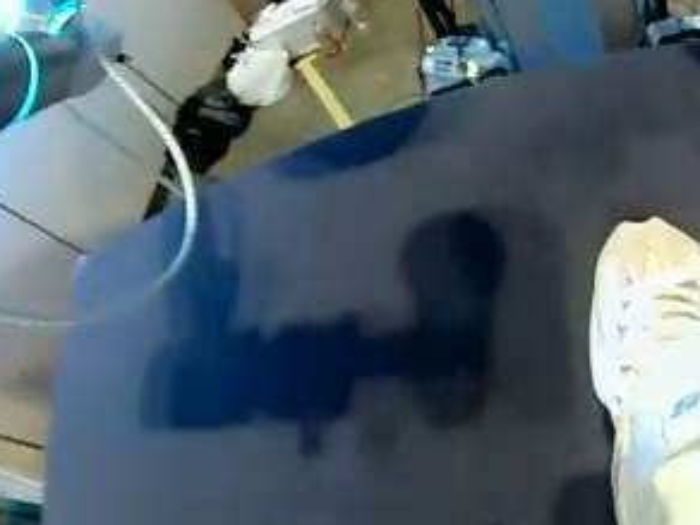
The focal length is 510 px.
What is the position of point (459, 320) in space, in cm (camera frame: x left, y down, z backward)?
(-8.5, 4.5, -38.8)

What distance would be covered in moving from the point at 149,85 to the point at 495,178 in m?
2.302

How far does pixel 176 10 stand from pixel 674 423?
282.7 centimetres

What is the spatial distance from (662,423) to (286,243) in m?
0.439

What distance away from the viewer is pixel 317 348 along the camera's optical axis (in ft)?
1.491

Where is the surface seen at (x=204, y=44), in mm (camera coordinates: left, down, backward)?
(845, -1191, -2527)

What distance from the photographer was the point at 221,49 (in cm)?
263.9

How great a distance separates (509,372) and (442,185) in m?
0.193

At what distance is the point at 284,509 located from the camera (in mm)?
402

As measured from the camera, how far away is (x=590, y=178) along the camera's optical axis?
38.1 cm

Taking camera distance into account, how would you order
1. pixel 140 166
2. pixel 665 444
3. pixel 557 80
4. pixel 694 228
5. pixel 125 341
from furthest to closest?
pixel 140 166, pixel 125 341, pixel 557 80, pixel 694 228, pixel 665 444

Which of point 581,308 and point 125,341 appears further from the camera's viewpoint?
point 125,341

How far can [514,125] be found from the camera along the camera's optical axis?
451 millimetres

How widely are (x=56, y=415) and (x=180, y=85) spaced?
6.804 feet

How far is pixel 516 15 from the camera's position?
0.741 m

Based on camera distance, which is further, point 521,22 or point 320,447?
point 521,22

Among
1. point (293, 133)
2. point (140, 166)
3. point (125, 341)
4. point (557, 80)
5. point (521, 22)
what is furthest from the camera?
point (140, 166)

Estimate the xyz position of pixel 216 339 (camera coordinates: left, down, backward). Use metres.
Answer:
(0.148, 0.078, -0.542)

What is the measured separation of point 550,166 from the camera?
40.8 centimetres

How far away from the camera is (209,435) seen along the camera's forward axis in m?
0.489

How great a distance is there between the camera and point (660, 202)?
33.7 cm

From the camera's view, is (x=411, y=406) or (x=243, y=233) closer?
(x=411, y=406)

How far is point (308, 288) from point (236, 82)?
2.009m
